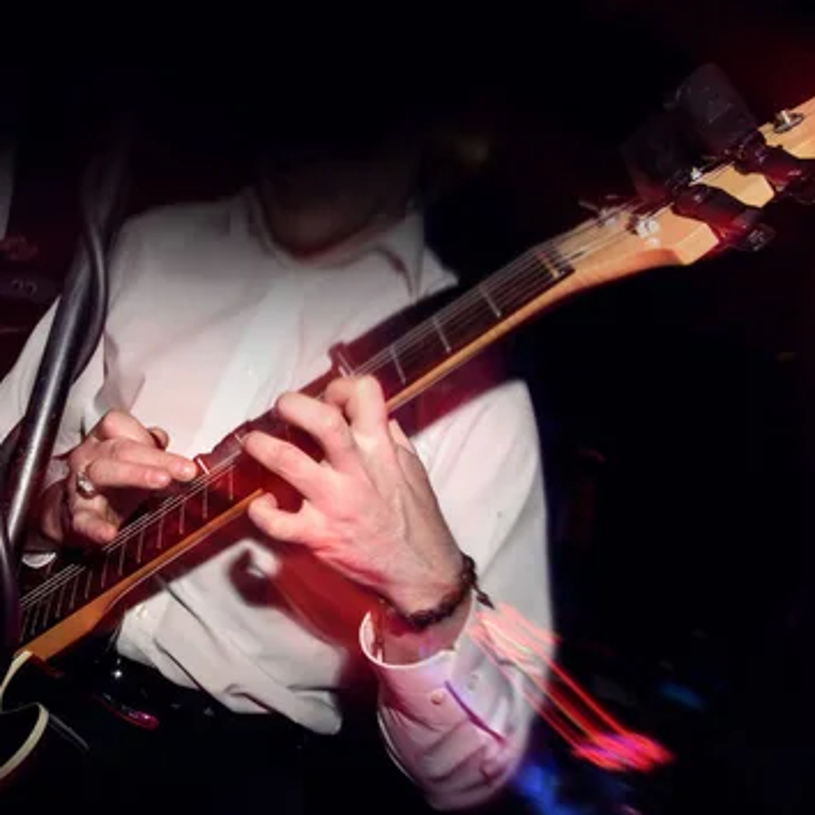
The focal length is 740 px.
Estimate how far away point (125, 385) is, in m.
0.66
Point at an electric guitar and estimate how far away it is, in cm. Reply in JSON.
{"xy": [406, 378], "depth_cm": 47.3}
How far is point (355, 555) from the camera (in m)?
0.44
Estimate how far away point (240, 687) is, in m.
0.60
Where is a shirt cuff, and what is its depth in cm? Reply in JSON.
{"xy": [447, 680], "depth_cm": 49.7}
